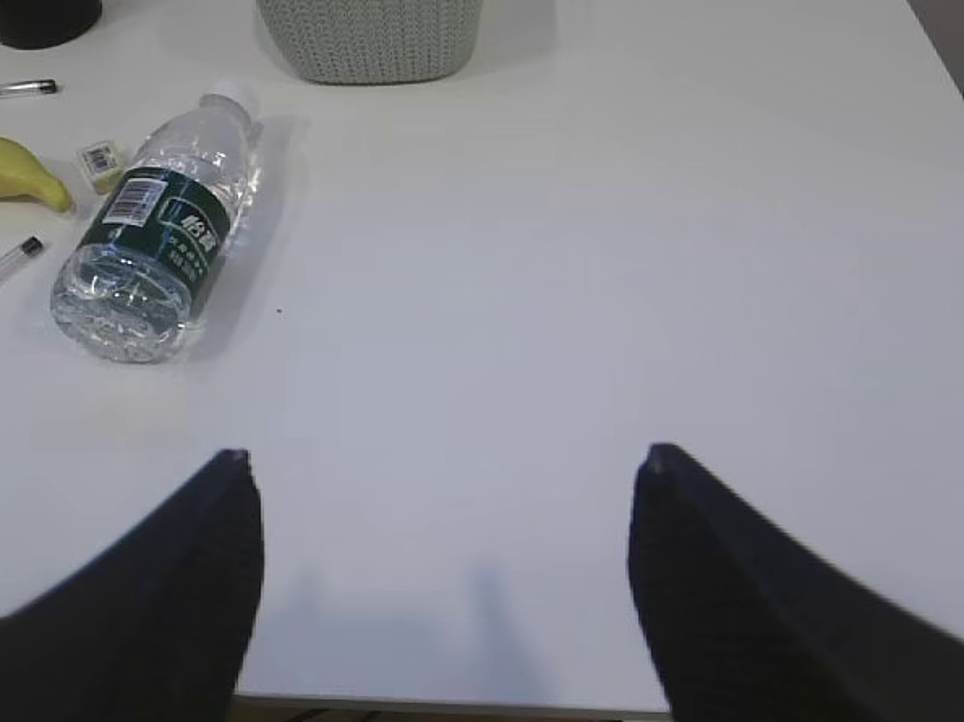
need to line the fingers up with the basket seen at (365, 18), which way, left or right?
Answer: Left, that's it.
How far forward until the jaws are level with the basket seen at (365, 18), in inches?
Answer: Still 16.1 inches.
